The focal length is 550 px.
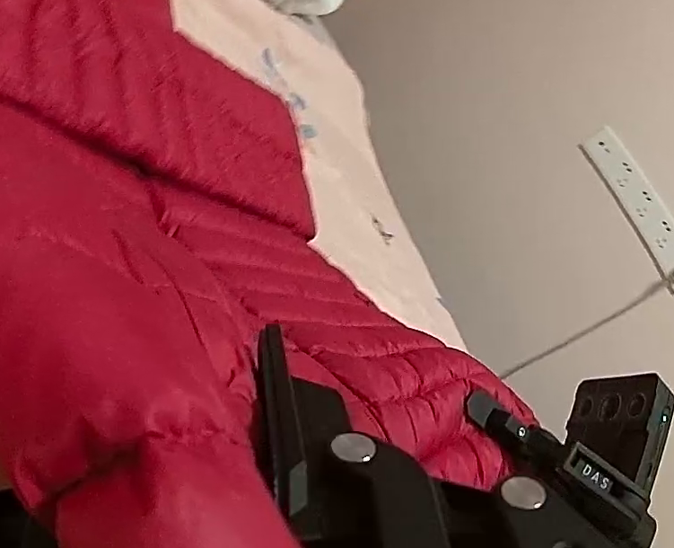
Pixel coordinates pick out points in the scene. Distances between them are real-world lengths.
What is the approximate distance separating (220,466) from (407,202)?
1.356 metres

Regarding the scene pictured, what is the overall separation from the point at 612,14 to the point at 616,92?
0.765 feet

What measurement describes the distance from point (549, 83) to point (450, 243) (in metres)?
0.479

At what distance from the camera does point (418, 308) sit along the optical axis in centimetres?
76.6

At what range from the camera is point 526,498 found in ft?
0.252

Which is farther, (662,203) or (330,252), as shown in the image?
(662,203)

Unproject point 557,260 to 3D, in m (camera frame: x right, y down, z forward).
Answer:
(0.501, -0.019, 1.183)

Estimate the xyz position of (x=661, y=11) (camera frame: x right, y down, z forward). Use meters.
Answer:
(0.879, -0.623, 1.135)

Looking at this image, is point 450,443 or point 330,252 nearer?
point 450,443

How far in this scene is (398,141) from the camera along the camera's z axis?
1450 millimetres

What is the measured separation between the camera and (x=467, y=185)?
1.327m

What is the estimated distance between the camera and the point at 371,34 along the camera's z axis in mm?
1574

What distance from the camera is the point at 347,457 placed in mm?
84

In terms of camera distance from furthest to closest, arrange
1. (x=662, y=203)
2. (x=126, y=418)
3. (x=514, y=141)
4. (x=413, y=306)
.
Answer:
1. (x=514, y=141)
2. (x=662, y=203)
3. (x=413, y=306)
4. (x=126, y=418)

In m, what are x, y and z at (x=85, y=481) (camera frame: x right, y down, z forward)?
(-0.031, 0.028, 0.063)

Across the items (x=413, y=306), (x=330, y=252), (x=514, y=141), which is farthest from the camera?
(x=514, y=141)

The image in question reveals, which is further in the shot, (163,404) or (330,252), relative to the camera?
(330,252)

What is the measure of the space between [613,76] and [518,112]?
0.889ft

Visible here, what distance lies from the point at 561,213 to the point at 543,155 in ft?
0.492

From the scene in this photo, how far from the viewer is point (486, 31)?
1378mm

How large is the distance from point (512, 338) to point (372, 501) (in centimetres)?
118.5

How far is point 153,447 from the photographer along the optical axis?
0.065m

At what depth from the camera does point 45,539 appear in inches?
2.45
